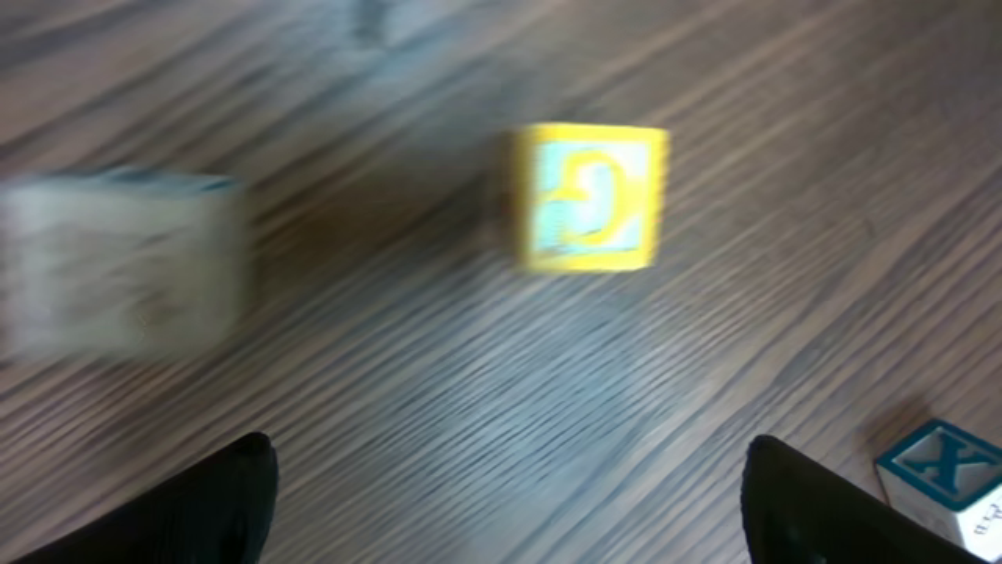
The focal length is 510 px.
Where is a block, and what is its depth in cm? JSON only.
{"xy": [592, 166], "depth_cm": 9.9}
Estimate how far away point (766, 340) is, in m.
0.16
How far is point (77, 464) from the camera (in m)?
0.12
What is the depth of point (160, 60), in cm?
10.4
